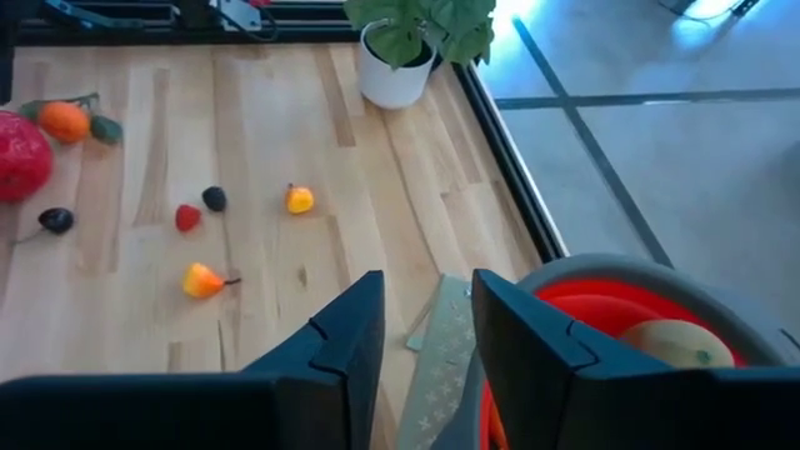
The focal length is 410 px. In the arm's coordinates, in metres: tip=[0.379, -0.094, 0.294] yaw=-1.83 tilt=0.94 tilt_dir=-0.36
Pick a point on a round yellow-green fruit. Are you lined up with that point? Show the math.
Round yellow-green fruit: pixel (676, 341)
Where the gripper would land if lowered straight down: (362, 426)
Gap right in the picture ≈ 0.146 m
Gap up in the picture ≈ 0.017 m
Picture right, in the arm's axes = (cos(yaw), sin(yaw)) = (cos(-1.83), sin(-1.83)) = (-0.256, -0.967)
Picture up, in the arm's axes = (-sin(yaw), cos(yaw)) = (0.967, -0.256)
Move = gap right × picture right + gap up × picture up = 0.146 × (-0.256, -0.967) + 0.017 × (0.967, -0.256) = (-0.021, -0.146) m
Target = tip + move = (0.379, -0.094) + (-0.021, -0.146) = (0.358, -0.240) m
Distance to move = √((-0.021)² + (-0.146)²) = 0.148 m
Lined up (within 0.02 m)? 0.148 ≥ 0.02, so no
